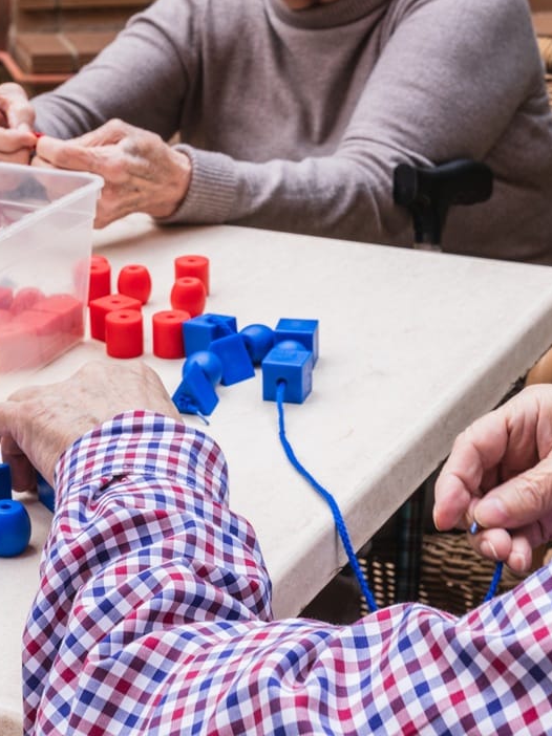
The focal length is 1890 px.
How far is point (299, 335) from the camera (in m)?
1.37
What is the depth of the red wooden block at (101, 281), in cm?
153.0
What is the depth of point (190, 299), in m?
1.48
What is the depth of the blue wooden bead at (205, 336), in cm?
126.9
